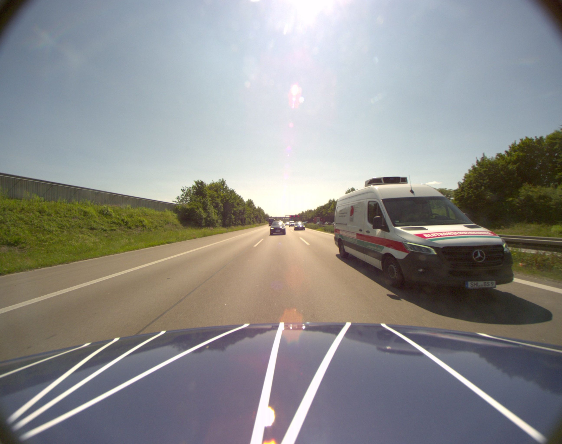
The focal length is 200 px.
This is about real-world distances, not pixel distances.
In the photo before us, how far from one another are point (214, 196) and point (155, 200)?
1773 cm

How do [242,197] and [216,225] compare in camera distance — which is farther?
[242,197]

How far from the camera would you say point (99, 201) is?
20.4 meters

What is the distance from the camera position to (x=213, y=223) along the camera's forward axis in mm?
40632

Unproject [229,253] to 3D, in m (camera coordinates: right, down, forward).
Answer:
(-2.91, 1.64, 10.99)

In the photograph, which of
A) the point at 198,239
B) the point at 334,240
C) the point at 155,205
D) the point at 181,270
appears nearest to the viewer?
the point at 181,270

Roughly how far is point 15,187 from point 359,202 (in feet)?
74.8

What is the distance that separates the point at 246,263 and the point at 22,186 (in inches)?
746

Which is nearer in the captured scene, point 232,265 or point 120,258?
point 232,265

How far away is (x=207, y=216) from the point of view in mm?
37386

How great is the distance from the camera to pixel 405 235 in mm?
6246

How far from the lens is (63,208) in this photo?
15.6 metres

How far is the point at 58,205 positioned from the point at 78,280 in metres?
14.5

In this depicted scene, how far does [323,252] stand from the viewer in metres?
10.3

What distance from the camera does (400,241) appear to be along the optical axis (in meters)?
6.18

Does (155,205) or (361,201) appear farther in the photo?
(155,205)

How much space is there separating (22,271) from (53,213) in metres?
10.3

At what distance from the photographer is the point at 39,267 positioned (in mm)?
8388

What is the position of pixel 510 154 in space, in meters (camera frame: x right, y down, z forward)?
(36.48, -11.04, 31.50)

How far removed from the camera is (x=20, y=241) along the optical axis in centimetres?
1092

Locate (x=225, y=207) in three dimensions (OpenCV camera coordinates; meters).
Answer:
(-14.72, -4.29, 51.64)

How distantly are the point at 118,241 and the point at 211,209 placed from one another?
24.8 meters

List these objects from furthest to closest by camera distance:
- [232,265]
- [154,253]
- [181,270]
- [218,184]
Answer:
[218,184] → [154,253] → [232,265] → [181,270]
